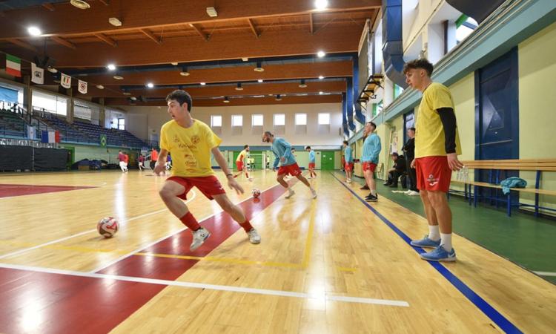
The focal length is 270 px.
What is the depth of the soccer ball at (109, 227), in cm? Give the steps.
Edges: (97, 227), (118, 227)
Physical size ≈ 27.5 cm
Size in pixels = 118 - 97 = 21 px
Distance = focal length · physical size / size in pixels = 270 · 27.5 / 21 = 353.6 cm
